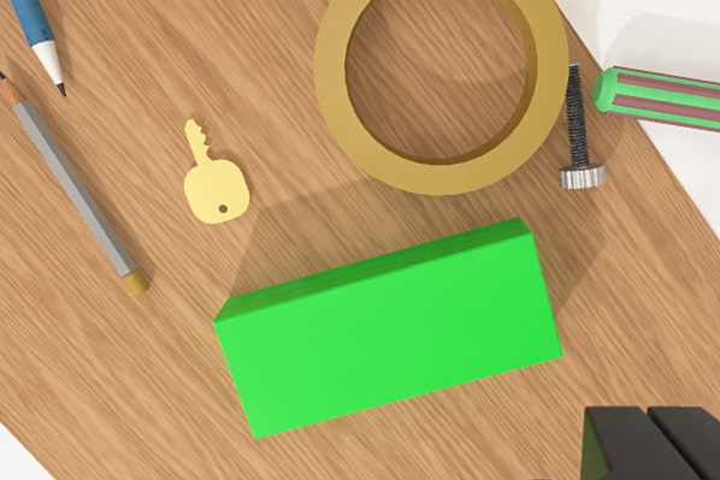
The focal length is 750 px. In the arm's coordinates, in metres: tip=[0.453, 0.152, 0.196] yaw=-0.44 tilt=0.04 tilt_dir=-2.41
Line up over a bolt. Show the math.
Bolt: pixel (578, 140)
Spot straight below the gripper: (466, 188)
Gap right in the picture ≈ 0.044 m
Gap up in the picture ≈ 0.023 m
Picture right, in the arm's axes = (cos(yaw), sin(yaw)) = (cos(-0.44), sin(-0.44)) = (0.905, -0.426)
Picture up, in the arm's axes = (-sin(yaw), cos(yaw)) = (0.426, 0.905)
Move = gap right × picture right + gap up × picture up = 0.044 × (0.905, -0.426) + 0.023 × (0.426, 0.905) = (0.050, 0.002) m
New position = tip + move = (0.453, 0.152) + (0.050, 0.002) = (0.503, 0.154) m
Length of the move = √(0.050² + 0.002²) = 0.050 m
Lined up before moving (within 0.02 m)? 0.050 ≥ 0.02, so no
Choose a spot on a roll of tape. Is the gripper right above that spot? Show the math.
Roll of tape: pixel (532, 29)
Spot straight below the gripper: (466, 188)
Gap right in the picture ≈ 0.020 m
Gap up in the picture ≈ 0.067 m
Picture right, in the arm's axes = (cos(yaw), sin(yaw)) = (cos(-0.44), sin(-0.44)) = (0.905, -0.426)
Picture up, in the arm's axes = (-sin(yaw), cos(yaw)) = (0.426, 0.905)
Move = gap right × picture right + gap up × picture up = 0.020 × (0.905, -0.426) + 0.067 × (0.426, 0.905) = (0.047, 0.052) m
New position = tip + move = (0.453, 0.152) + (0.047, 0.052) = (0.500, 0.204) m
Length of the move = √(0.047² + 0.052²) = 0.070 m
Lined up (within 0.02 m)? 0.070 ≥ 0.02, so no
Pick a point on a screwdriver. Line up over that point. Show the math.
Screwdriver: pixel (683, 101)
Spot straight below the gripper: (466, 188)
Gap right in the picture ≈ 0.084 m
Gap up in the picture ≈ 0.040 m
Picture right, in the arm's axes = (cos(yaw), sin(yaw)) = (cos(-0.44), sin(-0.44)) = (0.905, -0.426)
Picture up, in the arm's axes = (-sin(yaw), cos(yaw)) = (0.426, 0.905)
Move = gap right × picture right + gap up × picture up = 0.084 × (0.905, -0.426) + 0.040 × (0.426, 0.905) = (0.093, 0.000) m
New position = tip + move = (0.453, 0.152) + (0.093, 0.000) = (0.546, 0.152) m
Length of the move = √(0.093² + 0.000²) = 0.093 m
Lined up before moving (within 0.02 m)? 0.093 ≥ 0.02, so no
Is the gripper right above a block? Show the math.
Block: pixel (389, 327)
Spot straight below the gripper: (466, 188)
Gap right in the picture ≈ -0.034 m
Gap up in the picture ≈ -0.052 m
Picture right, in the arm's axes = (cos(yaw), sin(yaw)) = (cos(-0.44), sin(-0.44)) = (0.905, -0.426)
Picture up, in the arm's axes = (-sin(yaw), cos(yaw)) = (0.426, 0.905)
Move = gap right × picture right + gap up × picture up = -0.034 × (0.905, -0.426) + (-0.052) × (0.426, 0.905) = (-0.053, -0.033) m
New position = tip + move = (0.453, 0.152) + (-0.053, -0.033) = (0.400, 0.119) m
Length of the move = √((-0.053)² + (-0.033)²) = 0.062 m
Lined up (within 0.02 m)? 0.062 ≥ 0.02, so no
